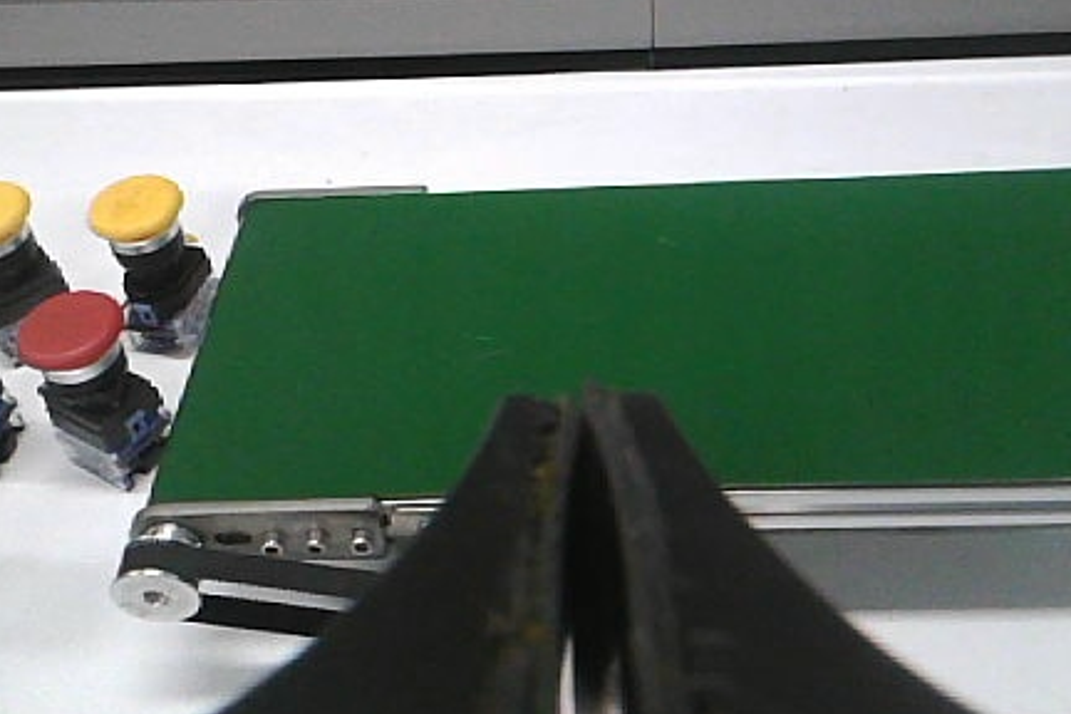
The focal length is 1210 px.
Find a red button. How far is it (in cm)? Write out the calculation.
Pixel: (70, 330)
Edges: (21, 330), (120, 330)
Apparent span = 120 - 21 = 99 px
Actual span: about 3.7 cm
Distance from the camera = focal length * actual span / apparent span = 1210 * 3.7 / 99 = 45.2 cm
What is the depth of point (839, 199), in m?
0.486
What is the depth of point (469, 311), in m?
0.453
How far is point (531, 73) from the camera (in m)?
0.686
